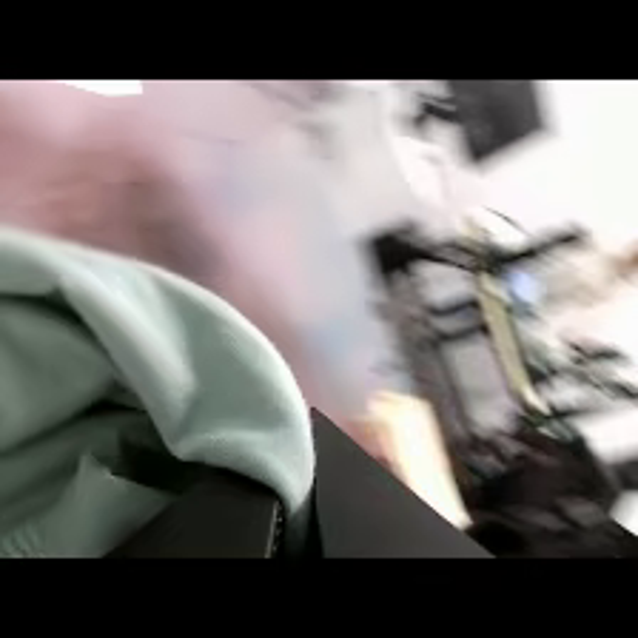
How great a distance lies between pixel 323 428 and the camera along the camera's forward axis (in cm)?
15.9

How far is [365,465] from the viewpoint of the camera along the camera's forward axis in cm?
13.8

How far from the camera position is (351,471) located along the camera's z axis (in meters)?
0.134

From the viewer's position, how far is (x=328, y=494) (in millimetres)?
127
